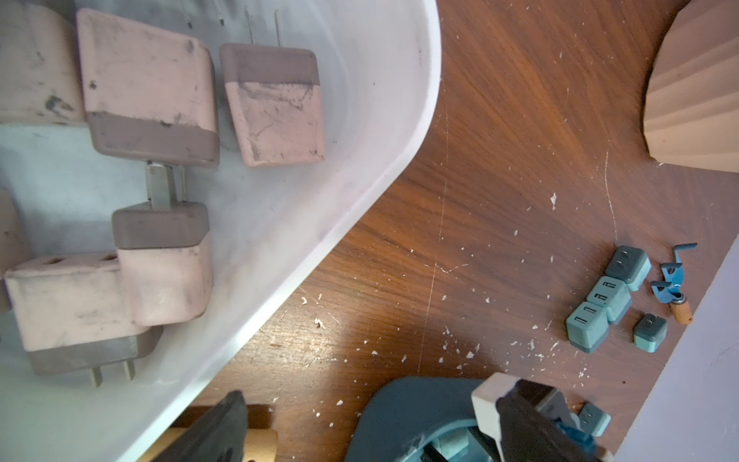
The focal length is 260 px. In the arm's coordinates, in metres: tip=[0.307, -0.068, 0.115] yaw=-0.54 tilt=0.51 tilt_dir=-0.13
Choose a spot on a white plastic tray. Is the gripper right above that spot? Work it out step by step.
White plastic tray: at (283, 214)
Going straight down, the gripper lands at: (306, 287)
Gap right in the picture: about -0.013 m
Gap up in the picture: about 0.049 m
Picture right, in the arm's axes = (cos(yaw), sin(yaw)) = (cos(-0.54), sin(-0.54)) = (0.858, -0.514)
Picture up, in the arm's axes = (-sin(yaw), cos(yaw)) = (0.514, 0.858)
Move = gap right * picture right + gap up * picture up = -0.013 * (0.858, -0.514) + 0.049 * (0.514, 0.858) = (0.014, 0.049) m
New position = tip + move = (0.307, -0.068) + (0.014, 0.049) = (0.321, -0.019) m
Distance to move = sqrt(0.014^2 + 0.049^2) = 0.051 m
Lined up (within 0.02 m)? 0.051 >= 0.02, so no
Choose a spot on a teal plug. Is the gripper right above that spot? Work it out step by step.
Teal plug: at (609, 295)
Going straight down, the gripper lands at: (306, 287)
Gap right in the picture: about 0.354 m
Gap up in the picture: about -0.068 m
Picture right, in the arm's axes = (cos(yaw), sin(yaw)) = (cos(-0.54), sin(-0.54)) = (0.858, -0.514)
Picture up, in the arm's axes = (-sin(yaw), cos(yaw)) = (0.514, 0.858)
Move = gap right * picture right + gap up * picture up = 0.354 * (0.858, -0.514) + (-0.068) * (0.514, 0.858) = (0.269, -0.240) m
New position = tip + move = (0.307, -0.068) + (0.269, -0.240) = (0.576, -0.308) m
Distance to move = sqrt(0.269^2 + (-0.240)^2) = 0.361 m
Lined up (within 0.02 m)? 0.361 >= 0.02, so no
